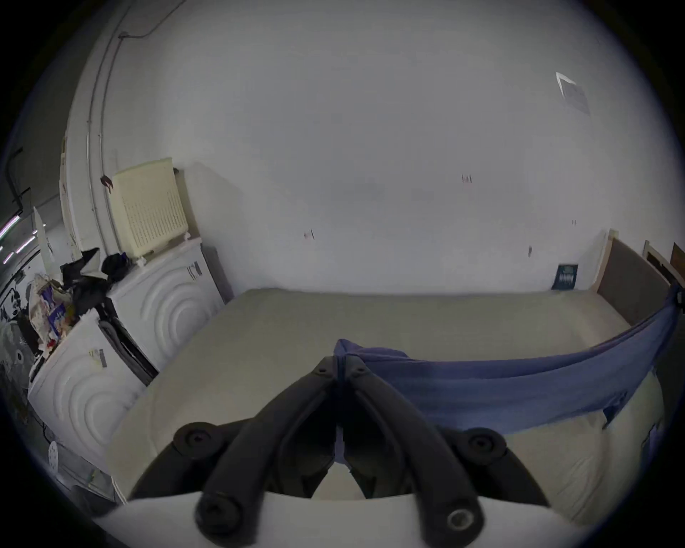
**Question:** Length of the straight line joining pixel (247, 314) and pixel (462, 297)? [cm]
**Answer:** Close to 91.7 cm.

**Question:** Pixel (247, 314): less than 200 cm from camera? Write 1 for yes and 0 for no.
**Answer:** 1

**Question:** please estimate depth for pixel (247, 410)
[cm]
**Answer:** That's 42.1 cm.

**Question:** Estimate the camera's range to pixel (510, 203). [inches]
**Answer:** Estimated at 22.2 in.

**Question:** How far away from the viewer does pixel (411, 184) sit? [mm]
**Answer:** Estimated at 650 mm.

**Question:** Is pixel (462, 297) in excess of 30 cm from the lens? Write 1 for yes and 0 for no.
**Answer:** 1

